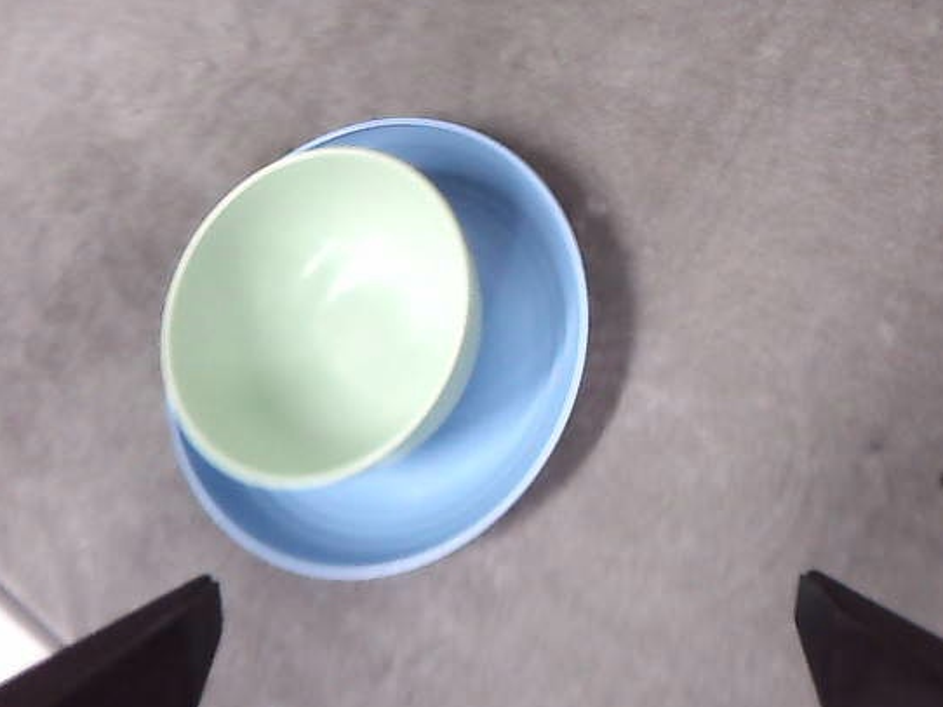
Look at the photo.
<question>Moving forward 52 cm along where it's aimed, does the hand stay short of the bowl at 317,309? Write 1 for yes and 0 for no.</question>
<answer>0</answer>
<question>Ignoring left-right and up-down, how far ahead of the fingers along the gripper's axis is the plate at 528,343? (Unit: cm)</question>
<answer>21.0 cm.</answer>
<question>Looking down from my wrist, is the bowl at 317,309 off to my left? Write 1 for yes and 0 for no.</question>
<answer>1</answer>
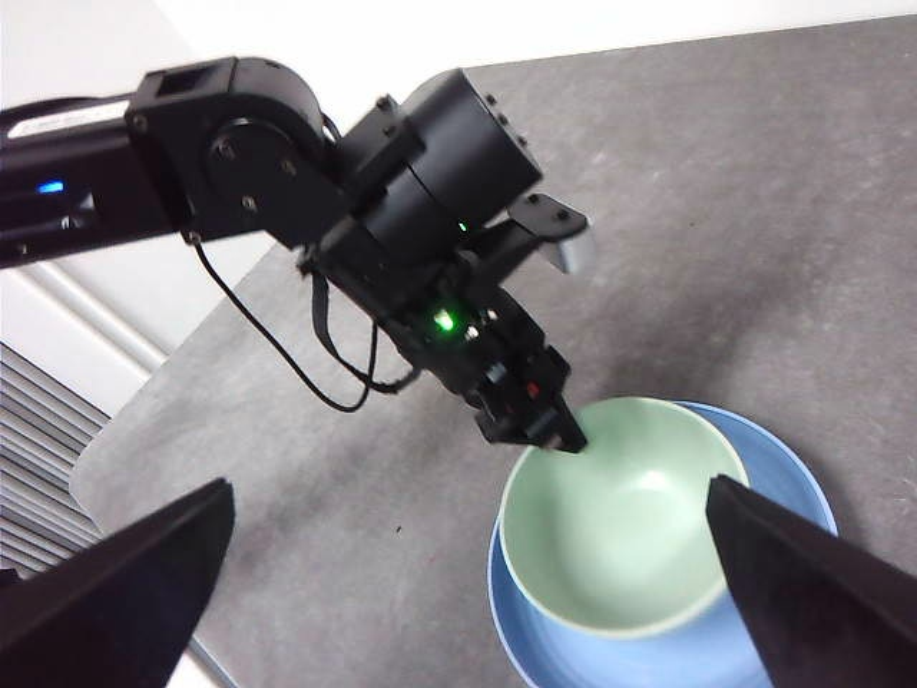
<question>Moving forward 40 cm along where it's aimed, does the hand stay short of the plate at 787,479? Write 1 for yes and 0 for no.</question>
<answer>0</answer>
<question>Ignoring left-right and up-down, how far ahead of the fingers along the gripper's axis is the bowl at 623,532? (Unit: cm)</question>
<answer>21.7 cm.</answer>
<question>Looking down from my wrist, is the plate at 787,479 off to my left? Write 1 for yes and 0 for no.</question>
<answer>0</answer>
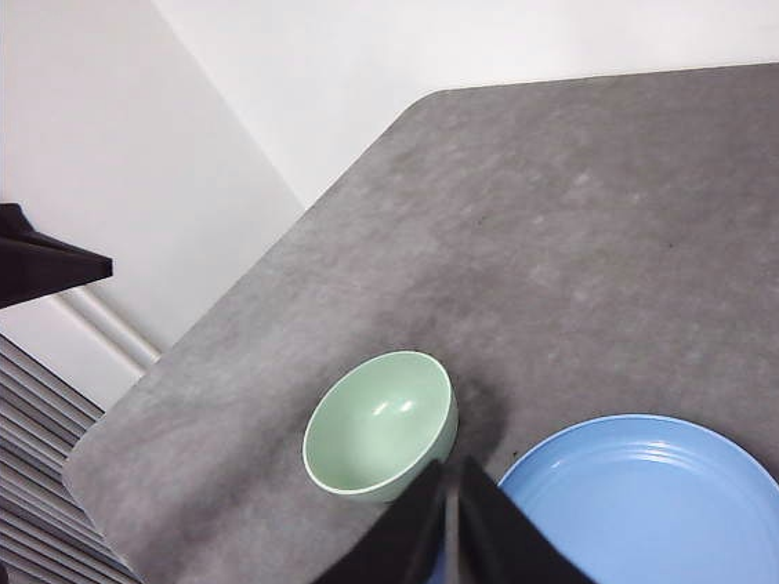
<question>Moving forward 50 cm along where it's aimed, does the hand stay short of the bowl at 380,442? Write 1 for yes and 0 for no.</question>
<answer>0</answer>
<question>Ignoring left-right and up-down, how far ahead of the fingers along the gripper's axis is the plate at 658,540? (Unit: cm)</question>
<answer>21.5 cm.</answer>
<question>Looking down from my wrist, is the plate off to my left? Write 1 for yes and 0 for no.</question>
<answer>0</answer>
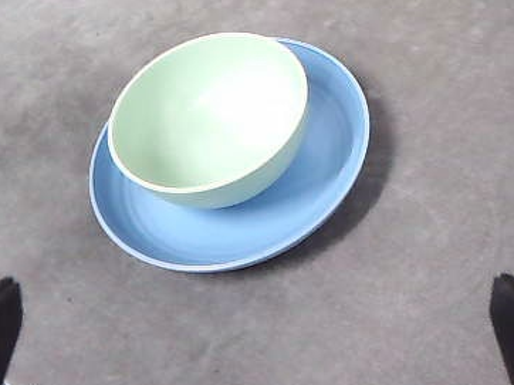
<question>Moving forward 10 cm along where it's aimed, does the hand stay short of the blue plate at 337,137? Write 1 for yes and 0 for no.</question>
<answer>1</answer>
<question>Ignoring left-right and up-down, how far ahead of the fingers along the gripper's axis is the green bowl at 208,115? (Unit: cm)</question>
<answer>34.4 cm.</answer>
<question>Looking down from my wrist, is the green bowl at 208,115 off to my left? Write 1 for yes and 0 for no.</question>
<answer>1</answer>
